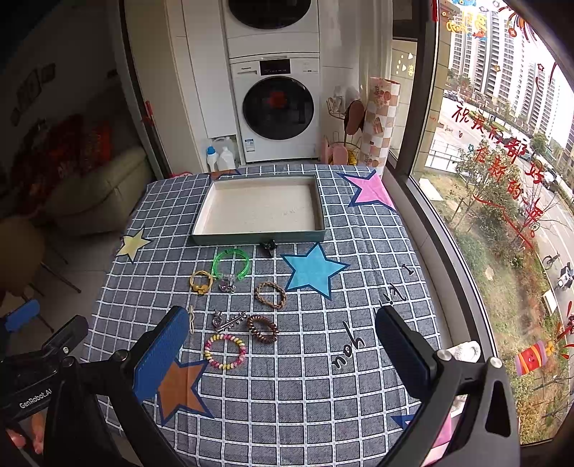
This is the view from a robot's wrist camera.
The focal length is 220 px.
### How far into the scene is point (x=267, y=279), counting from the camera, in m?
Roughly 0.418 metres

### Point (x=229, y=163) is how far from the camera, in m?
Roughly 1.510 metres

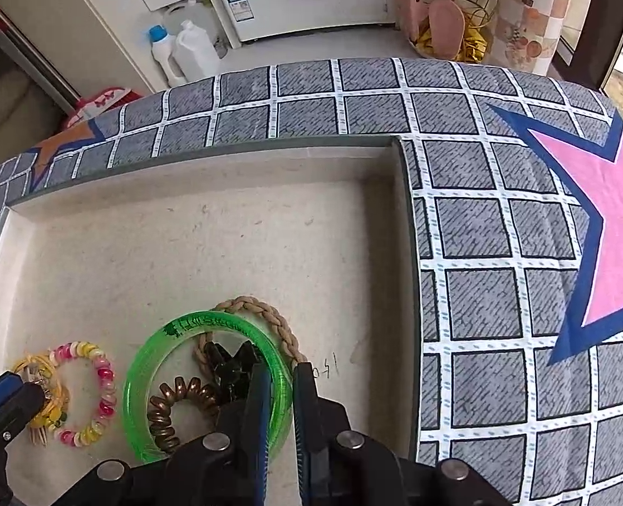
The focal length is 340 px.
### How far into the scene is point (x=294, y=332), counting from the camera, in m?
Roughly 0.151 metres

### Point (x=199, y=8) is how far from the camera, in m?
Roughly 0.959 metres

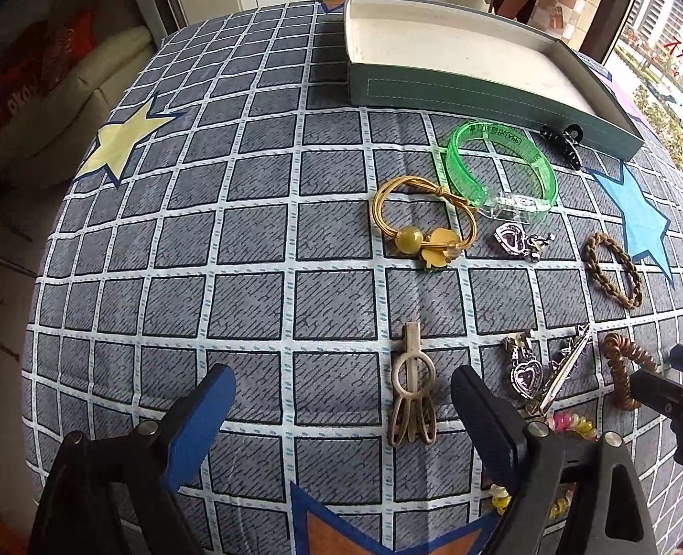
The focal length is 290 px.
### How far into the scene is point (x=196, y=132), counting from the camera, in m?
Roughly 0.183 metres

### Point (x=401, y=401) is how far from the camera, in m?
Roughly 0.116 metres

